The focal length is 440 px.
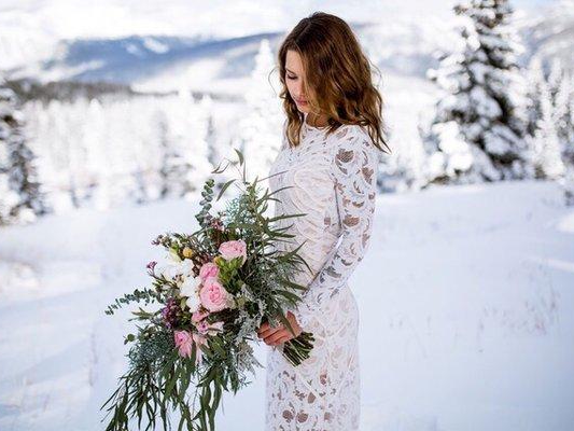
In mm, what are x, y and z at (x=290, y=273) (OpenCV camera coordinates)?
(16, 284, 2174)

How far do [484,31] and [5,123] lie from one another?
20577 mm

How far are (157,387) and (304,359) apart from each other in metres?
0.76

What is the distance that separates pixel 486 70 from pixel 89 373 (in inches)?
799

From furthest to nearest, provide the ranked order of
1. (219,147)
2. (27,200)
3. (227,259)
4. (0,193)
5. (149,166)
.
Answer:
1. (149,166)
2. (219,147)
3. (27,200)
4. (0,193)
5. (227,259)

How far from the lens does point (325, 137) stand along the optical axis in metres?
2.27

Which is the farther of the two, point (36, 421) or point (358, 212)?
point (36, 421)

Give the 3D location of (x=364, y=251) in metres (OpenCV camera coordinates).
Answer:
(0.39, 0.18, 2.21)

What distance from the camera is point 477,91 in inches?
785

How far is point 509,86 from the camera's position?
66.2 ft

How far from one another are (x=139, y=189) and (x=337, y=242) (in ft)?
175

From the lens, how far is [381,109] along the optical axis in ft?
8.25

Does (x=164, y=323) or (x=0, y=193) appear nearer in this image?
(x=164, y=323)

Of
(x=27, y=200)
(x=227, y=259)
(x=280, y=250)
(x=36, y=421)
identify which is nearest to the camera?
(x=227, y=259)

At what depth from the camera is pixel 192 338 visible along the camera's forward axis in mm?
2027

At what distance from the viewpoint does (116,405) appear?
2.29 meters

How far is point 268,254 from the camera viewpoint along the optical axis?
2149mm

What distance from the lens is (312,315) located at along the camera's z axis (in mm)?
2288

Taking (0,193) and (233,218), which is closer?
(233,218)

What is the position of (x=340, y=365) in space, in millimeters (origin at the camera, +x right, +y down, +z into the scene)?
(300, 838, 2460)

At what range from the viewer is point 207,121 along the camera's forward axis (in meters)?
40.7

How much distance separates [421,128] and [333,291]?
30840mm

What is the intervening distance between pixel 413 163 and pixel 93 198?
48487 millimetres
